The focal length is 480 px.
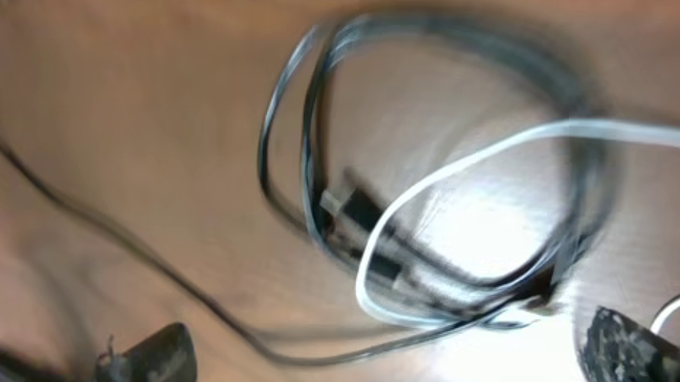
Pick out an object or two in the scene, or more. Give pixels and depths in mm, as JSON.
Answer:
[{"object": "black coil", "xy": [311, 150], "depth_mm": 267}]

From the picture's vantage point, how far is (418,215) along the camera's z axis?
24.5 centimetres

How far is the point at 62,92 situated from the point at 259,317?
0.223 metres

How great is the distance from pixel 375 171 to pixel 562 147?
9.4 cm

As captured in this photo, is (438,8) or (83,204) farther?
(83,204)

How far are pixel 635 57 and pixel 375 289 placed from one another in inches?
6.97

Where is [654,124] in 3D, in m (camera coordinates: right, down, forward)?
(0.123, -0.026, 0.175)

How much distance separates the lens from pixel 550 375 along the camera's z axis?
236 mm

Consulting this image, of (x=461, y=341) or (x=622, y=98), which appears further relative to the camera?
(x=461, y=341)

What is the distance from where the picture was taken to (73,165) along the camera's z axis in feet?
1.298

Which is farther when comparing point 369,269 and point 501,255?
point 369,269

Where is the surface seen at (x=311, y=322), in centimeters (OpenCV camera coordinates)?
(-1.8, 8.7, 31.5)

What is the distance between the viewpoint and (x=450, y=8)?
0.663ft

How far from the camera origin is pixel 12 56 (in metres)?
0.386

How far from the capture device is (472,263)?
0.782 feet

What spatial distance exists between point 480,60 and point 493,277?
0.352 feet

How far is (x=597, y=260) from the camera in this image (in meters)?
0.204

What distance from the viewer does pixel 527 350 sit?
0.782 ft
